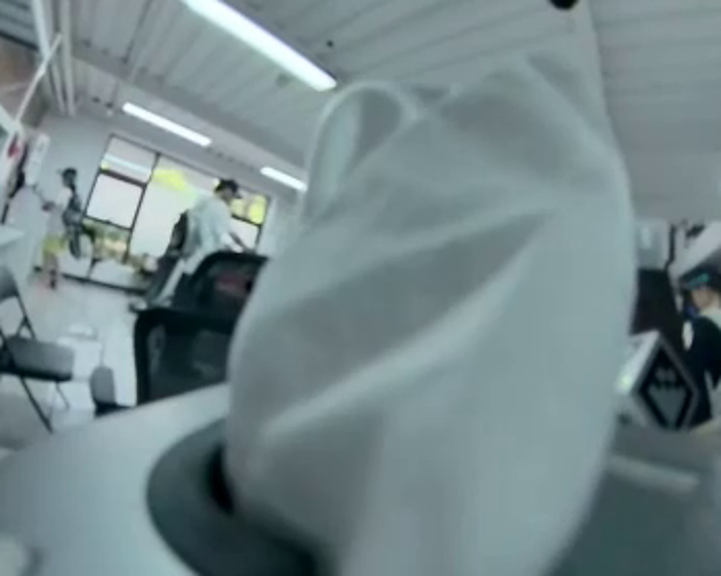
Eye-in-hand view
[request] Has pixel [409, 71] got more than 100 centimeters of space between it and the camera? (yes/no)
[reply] yes
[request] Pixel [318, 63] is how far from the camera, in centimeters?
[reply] Looks like 171.1 centimeters.
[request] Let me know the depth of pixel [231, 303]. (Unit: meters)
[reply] Its depth is about 0.698 meters.
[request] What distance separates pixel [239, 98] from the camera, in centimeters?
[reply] The camera is 289.1 centimeters from pixel [239, 98].
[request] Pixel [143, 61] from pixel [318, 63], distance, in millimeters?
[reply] Somewhere around 2223 millimeters.
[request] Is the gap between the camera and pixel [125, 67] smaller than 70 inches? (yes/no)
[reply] no
